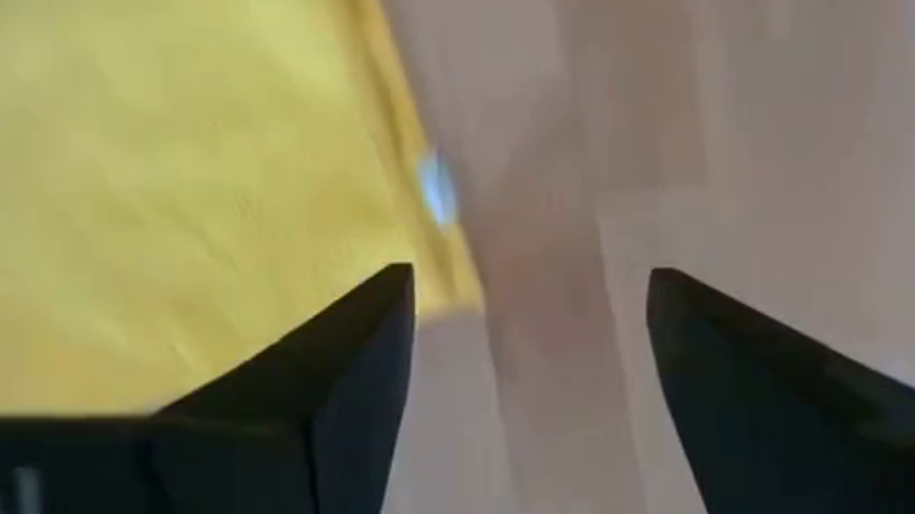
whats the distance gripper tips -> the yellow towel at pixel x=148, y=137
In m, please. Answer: The yellow towel is 0.180 metres away.
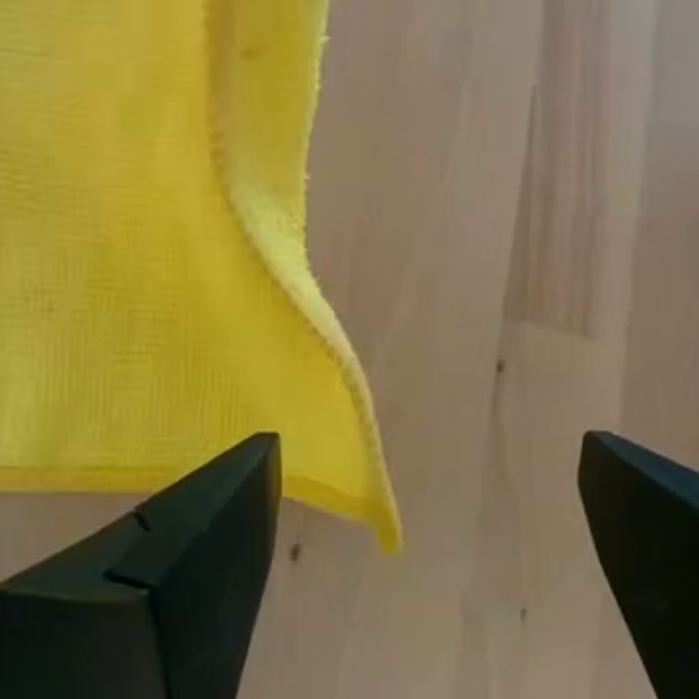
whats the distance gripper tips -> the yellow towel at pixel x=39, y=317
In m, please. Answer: The yellow towel is 0.089 metres away.
